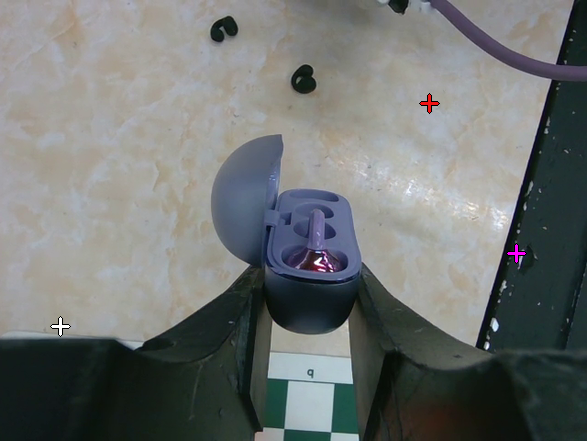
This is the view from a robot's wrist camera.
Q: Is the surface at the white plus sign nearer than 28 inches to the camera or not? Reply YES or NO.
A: YES
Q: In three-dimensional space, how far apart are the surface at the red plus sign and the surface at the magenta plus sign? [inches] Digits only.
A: 6.1
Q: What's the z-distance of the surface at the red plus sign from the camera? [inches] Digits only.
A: 14.4
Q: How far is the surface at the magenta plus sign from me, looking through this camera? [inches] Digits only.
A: 13.2
